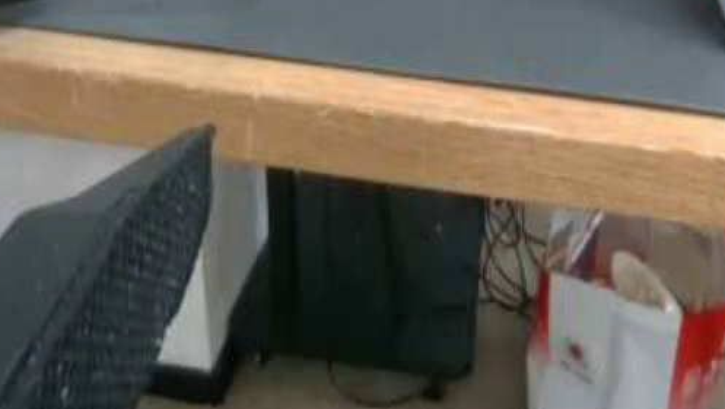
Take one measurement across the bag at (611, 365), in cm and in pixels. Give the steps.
Physical size ≈ 27.1 cm
Edge pixels: (528, 347), (710, 387)
Size in pixels = √((710 - 528)² + (387 - 347)²) = 186 px
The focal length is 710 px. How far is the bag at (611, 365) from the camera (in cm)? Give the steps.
Depth = focal length · physical size / size in pixels = 710 · 27.1 / 186 = 103.4 cm
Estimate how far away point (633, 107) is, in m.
0.29
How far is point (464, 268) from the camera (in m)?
1.40
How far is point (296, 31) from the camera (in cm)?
31.2
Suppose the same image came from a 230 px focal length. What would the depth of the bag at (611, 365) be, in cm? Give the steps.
Depth = focal length · physical size / size in pixels = 230 · 27.1 / 186 = 33.5 cm
